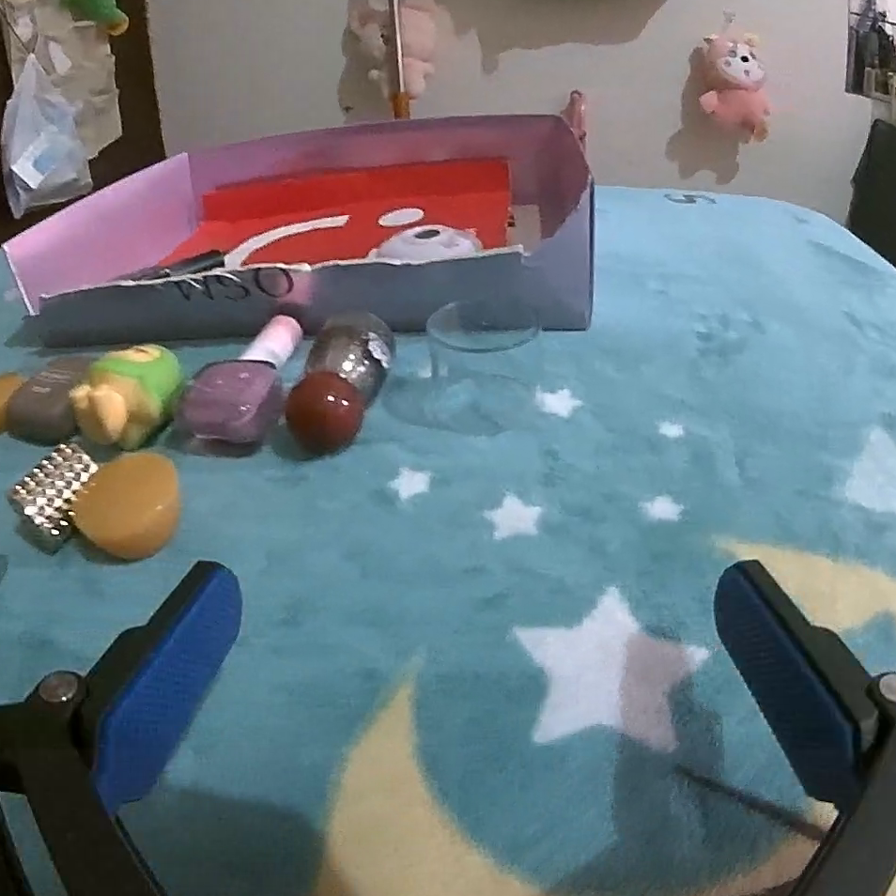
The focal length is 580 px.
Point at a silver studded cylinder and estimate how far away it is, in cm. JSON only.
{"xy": [51, 491], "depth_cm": 14.4}
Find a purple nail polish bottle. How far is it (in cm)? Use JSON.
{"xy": [236, 399], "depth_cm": 18.4}
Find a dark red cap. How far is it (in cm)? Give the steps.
Pixel: (332, 399)
Opposite edges: (297, 441), (352, 383)
Span in pixels = sqrt((352 - 297)^2 + (441 - 383)^2) = 80 px
Physical span ≈ 2.6 cm
Depth = focal length * physical span / span in pixels = 580 * 2.6 / 80 = 18.9 cm
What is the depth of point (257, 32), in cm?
110.2
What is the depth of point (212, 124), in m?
1.24
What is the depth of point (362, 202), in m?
0.42
